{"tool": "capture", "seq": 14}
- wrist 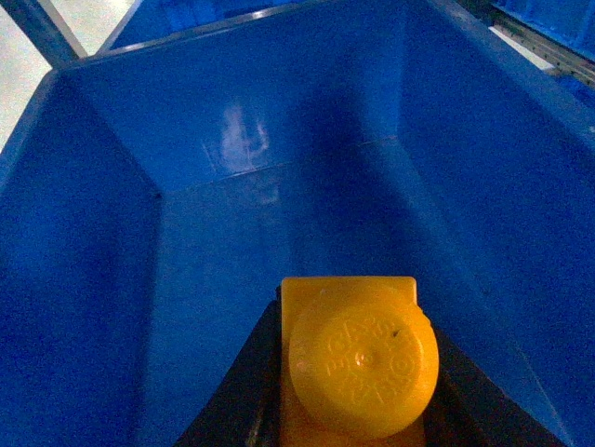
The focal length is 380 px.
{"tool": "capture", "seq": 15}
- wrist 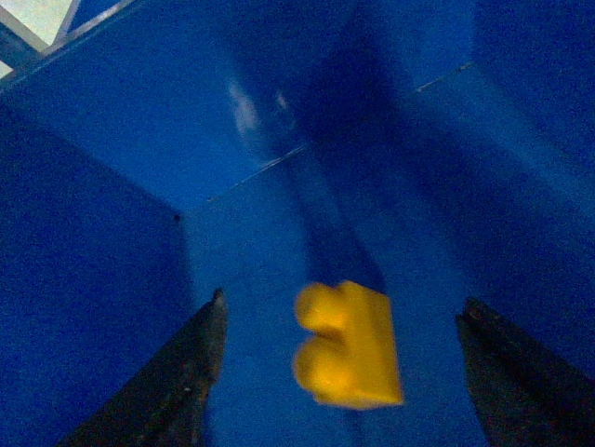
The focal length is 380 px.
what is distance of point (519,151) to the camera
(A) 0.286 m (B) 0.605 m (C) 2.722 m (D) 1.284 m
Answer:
A
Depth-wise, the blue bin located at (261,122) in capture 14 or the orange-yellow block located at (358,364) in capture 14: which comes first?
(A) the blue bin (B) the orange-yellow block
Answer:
B
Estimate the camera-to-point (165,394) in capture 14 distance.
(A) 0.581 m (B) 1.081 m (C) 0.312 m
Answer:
C
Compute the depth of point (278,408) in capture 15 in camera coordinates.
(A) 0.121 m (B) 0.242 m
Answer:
B
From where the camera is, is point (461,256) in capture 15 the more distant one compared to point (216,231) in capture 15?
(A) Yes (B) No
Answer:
B
